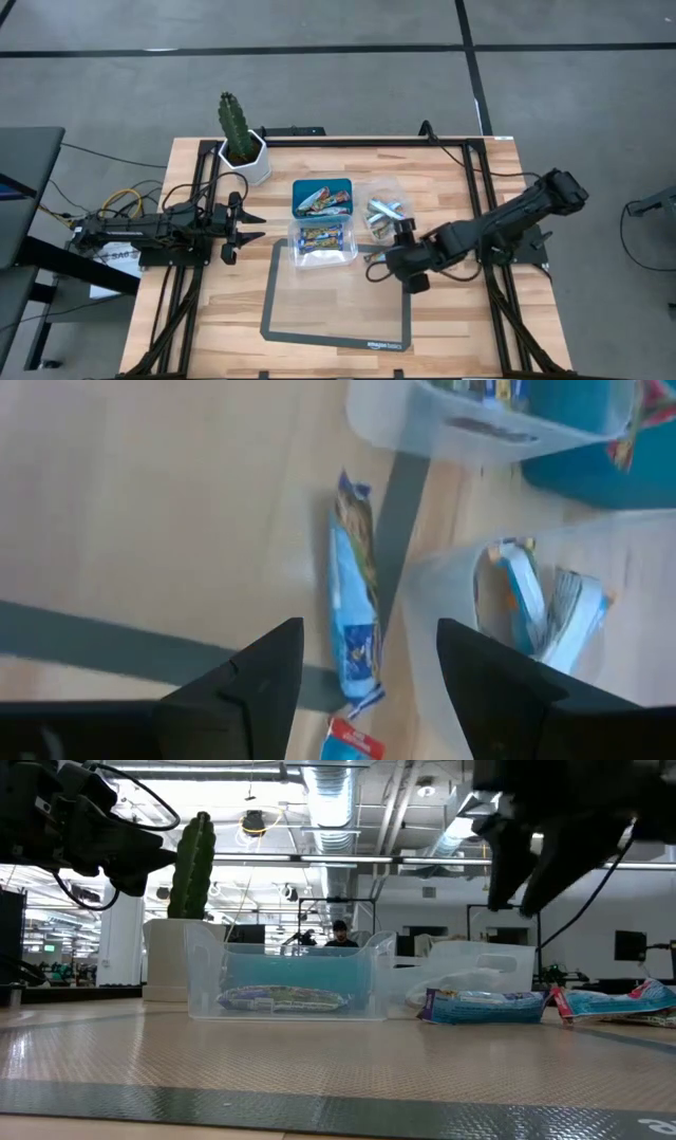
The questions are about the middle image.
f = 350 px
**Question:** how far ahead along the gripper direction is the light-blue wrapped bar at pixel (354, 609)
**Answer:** around 7.7 cm

